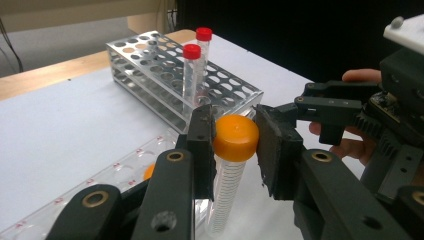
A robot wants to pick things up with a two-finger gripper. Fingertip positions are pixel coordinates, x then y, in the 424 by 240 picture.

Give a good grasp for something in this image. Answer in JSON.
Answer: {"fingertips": [[173, 69], [208, 72]]}

